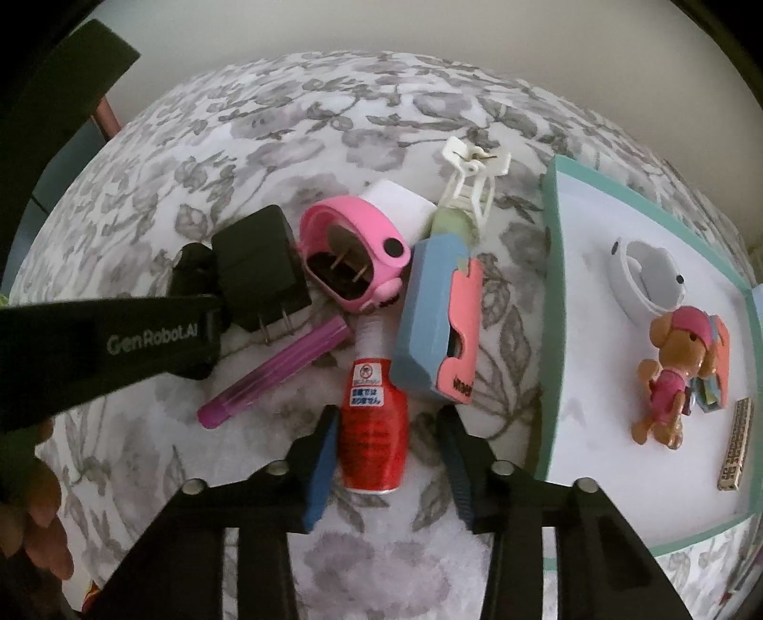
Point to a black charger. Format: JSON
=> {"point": [260, 267]}
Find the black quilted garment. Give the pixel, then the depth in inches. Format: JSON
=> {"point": null, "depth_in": null}
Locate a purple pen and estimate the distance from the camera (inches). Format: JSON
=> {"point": [282, 372], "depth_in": 4.9}
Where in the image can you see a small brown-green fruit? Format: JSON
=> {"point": null}
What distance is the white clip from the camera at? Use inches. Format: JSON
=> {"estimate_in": 5.2}
